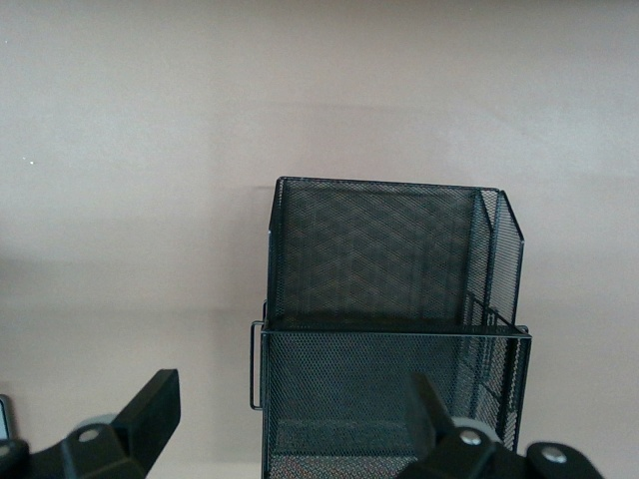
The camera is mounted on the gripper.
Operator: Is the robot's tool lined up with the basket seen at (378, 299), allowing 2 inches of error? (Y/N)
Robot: N.
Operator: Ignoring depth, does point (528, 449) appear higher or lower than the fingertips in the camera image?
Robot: Lower.
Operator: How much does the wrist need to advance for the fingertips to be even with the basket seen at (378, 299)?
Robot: 12.9 inches.
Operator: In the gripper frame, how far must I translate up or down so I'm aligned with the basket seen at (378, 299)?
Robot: 2.1 inches down.
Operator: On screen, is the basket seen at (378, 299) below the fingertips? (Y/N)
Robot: N.
